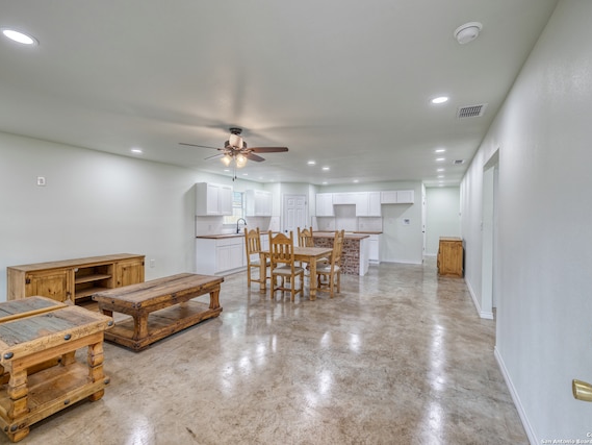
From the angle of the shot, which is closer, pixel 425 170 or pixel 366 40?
pixel 366 40

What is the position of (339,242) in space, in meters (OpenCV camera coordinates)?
(0.80, 0.36, 5.15)

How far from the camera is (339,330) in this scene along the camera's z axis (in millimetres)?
3338

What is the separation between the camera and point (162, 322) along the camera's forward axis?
10.8 feet

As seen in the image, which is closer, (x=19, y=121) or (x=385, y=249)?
(x=19, y=121)

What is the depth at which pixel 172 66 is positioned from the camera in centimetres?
200

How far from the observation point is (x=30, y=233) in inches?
152

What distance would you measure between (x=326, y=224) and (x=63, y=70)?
7945mm

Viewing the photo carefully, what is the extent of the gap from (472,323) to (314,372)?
2.33 meters

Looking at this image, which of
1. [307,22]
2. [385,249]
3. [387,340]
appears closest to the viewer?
[307,22]

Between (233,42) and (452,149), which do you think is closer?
(233,42)

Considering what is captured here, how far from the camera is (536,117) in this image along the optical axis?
1.69 metres

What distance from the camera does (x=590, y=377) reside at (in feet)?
3.53

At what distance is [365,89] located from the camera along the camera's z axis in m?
2.35

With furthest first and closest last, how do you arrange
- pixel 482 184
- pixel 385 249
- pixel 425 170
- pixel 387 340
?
pixel 385 249, pixel 425 170, pixel 482 184, pixel 387 340

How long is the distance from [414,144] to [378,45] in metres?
2.65

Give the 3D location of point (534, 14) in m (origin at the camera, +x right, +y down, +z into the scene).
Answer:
(1.24, -1.08, 1.47)

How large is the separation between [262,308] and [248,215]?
425 cm

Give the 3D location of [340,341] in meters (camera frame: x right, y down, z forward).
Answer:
(0.49, 1.29, 3.06)

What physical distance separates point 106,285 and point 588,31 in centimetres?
561

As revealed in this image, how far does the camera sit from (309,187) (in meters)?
8.94

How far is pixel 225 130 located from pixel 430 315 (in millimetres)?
3614

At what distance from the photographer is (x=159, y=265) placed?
5.67 m
